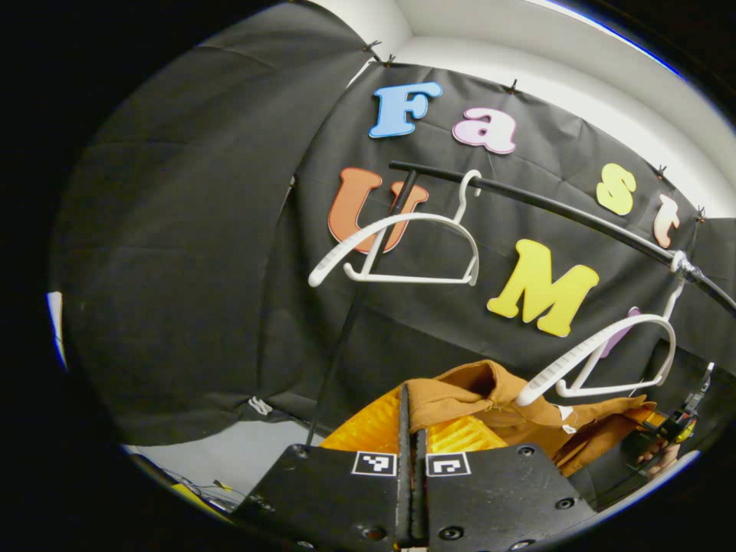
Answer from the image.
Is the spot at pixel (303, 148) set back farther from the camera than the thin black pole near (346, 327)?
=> yes
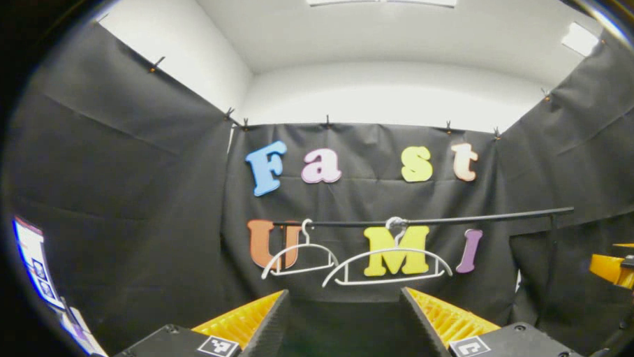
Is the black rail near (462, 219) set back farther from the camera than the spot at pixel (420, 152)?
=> no
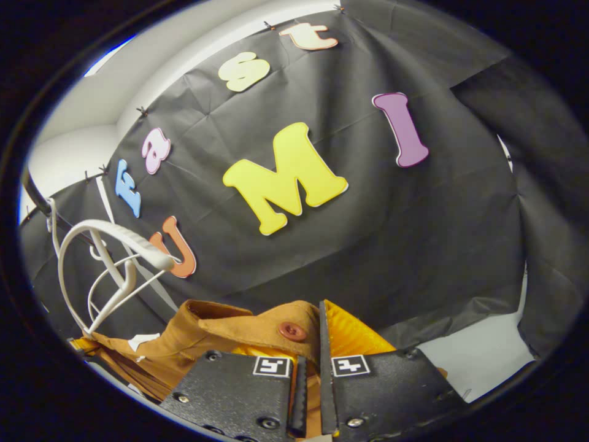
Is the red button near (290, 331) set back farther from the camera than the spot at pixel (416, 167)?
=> no
